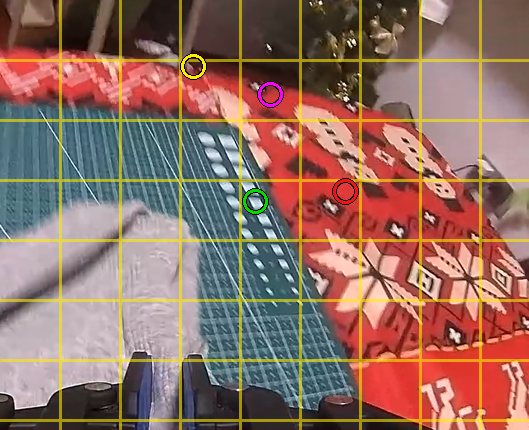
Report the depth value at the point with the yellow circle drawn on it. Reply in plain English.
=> The depth is 5 feet.
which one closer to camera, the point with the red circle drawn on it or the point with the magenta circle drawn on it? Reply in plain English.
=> The point with the red circle drawn on it is nearer.
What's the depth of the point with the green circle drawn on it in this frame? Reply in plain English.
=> Estimated at 1 foot.
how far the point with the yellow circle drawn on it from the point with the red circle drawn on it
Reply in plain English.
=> Around 4 feet, point to point.
